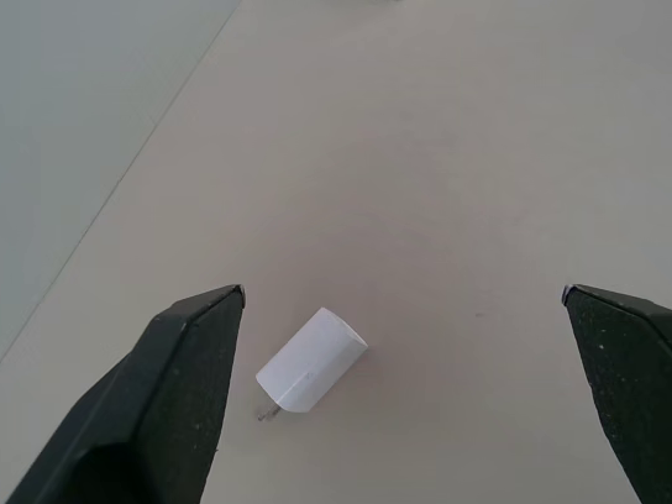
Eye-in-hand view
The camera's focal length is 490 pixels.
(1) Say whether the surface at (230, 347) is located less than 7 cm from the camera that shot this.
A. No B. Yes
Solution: A
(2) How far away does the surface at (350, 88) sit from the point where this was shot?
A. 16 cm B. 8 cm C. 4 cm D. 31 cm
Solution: D
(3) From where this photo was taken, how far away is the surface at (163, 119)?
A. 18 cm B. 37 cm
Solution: B
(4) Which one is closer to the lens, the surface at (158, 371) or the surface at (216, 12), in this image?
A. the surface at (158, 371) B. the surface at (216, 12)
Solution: A
